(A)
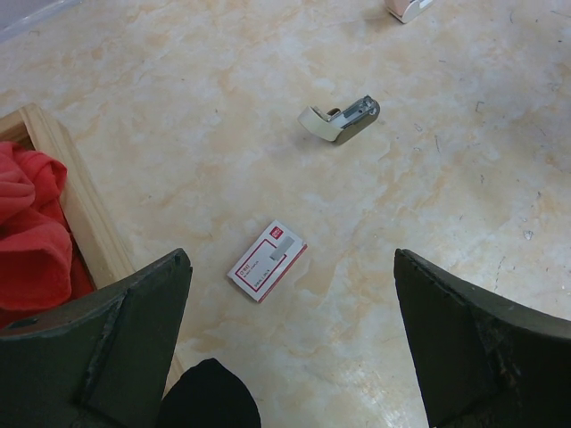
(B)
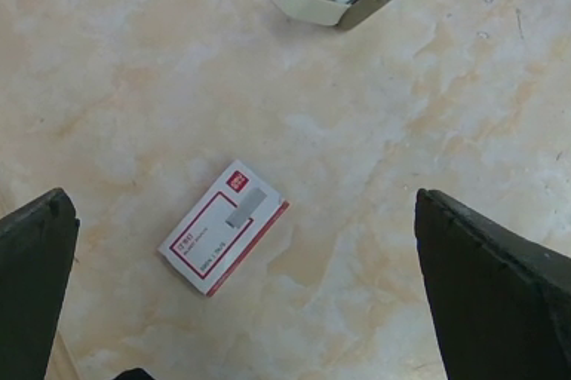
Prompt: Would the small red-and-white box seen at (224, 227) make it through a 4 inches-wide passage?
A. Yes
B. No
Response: A

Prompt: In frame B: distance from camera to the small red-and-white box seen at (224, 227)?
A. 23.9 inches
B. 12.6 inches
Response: B

